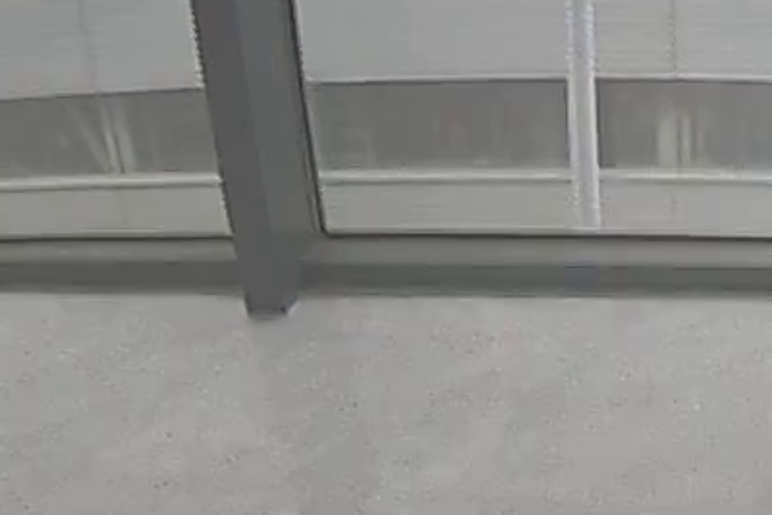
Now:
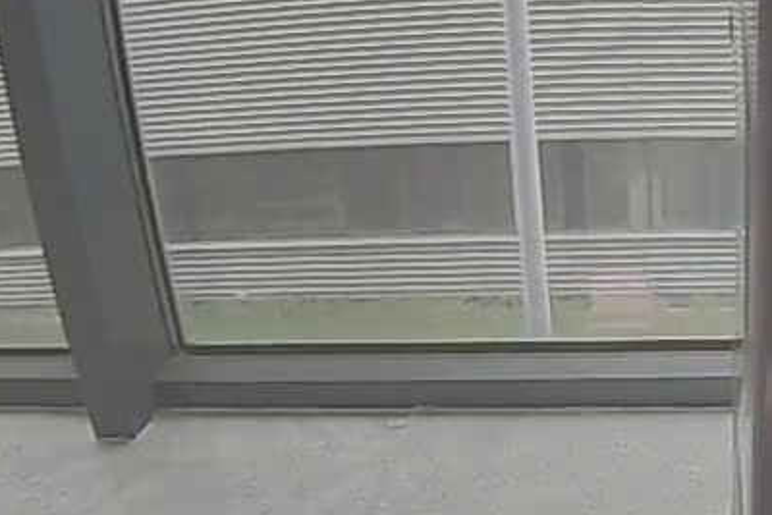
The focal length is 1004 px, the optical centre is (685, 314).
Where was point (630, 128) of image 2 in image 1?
[755, 40]
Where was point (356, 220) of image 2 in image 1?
[498, 117]
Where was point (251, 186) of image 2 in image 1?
[402, 82]
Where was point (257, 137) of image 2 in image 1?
[411, 38]
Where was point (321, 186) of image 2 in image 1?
[468, 84]
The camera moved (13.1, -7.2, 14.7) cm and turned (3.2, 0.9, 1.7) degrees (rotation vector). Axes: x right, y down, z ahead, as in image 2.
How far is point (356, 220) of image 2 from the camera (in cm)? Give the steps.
In image 1: (498, 117)
Lens distortion: too large to triangulate
Depth by eye ≈ 126.1 cm
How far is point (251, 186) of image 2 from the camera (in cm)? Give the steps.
In image 1: (402, 82)
Lens distortion: too large to triangulate
Depth by eye ≈ 123.9 cm
